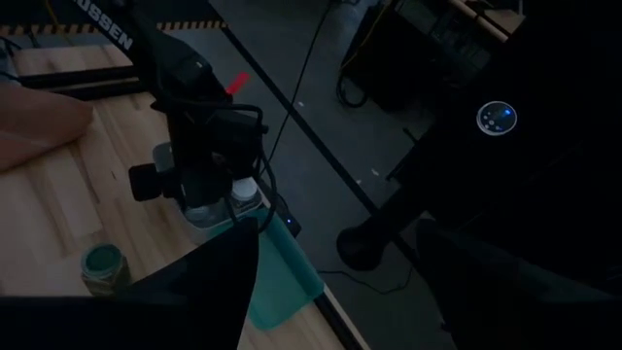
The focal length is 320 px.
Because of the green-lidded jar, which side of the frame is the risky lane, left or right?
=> left
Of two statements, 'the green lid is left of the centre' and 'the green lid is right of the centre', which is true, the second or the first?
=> the first
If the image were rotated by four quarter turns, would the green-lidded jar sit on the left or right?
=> left
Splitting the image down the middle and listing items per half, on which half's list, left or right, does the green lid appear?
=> left
